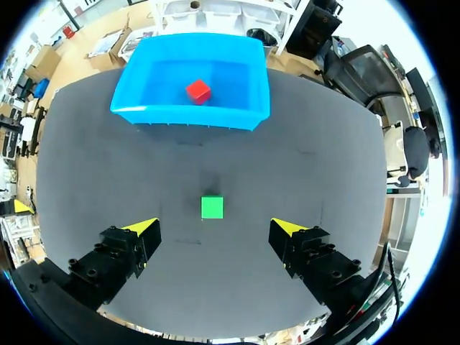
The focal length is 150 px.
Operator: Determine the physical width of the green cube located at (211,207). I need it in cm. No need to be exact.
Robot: ~3 cm
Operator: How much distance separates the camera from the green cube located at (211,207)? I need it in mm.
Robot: ~200 mm
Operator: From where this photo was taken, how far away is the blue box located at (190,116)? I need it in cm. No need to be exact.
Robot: ~20 cm
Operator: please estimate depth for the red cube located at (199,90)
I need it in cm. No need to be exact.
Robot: ~21 cm
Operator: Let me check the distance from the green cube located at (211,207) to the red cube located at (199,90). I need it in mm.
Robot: ~174 mm
